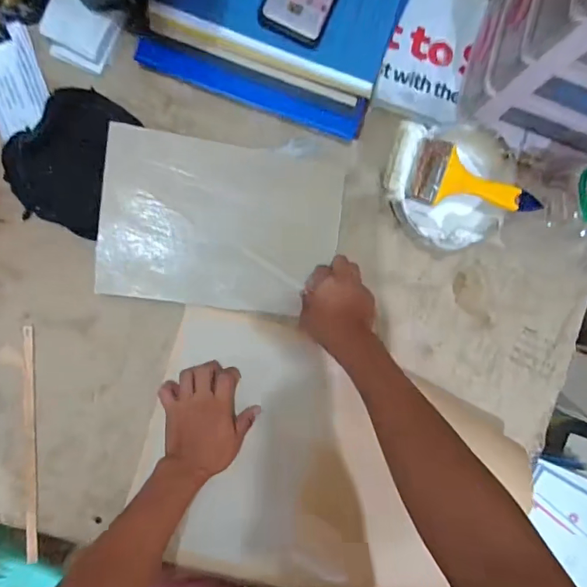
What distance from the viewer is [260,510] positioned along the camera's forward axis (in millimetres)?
570

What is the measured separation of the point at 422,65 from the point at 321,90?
0.155m

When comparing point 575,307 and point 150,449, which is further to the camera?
point 575,307

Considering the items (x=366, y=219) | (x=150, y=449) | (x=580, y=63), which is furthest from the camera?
(x=366, y=219)

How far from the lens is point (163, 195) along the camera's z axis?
0.554 metres

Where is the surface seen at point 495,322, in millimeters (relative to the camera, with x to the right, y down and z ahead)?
(280, 44, 631)

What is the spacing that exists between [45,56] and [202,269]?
0.322 m

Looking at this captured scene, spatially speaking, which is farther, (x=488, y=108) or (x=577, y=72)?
(x=488, y=108)

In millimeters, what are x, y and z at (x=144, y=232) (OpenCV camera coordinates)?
(-185, -73, 549)

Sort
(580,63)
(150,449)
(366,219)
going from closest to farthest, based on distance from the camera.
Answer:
(580,63), (150,449), (366,219)

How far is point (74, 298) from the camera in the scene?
54.5cm

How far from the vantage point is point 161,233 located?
554 mm

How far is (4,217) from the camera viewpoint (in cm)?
54.4

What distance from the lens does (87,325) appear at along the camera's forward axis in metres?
0.550

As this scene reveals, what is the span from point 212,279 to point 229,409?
16.6 centimetres

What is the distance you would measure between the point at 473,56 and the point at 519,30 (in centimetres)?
12.2

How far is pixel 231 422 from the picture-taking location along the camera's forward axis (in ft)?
1.749

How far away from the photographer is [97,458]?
1.790ft

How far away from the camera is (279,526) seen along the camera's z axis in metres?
0.566

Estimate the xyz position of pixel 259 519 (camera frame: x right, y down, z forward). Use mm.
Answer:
(-46, 300, 567)

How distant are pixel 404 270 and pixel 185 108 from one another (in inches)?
13.98

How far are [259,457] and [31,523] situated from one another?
0.295 meters

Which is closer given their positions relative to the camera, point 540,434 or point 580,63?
point 580,63
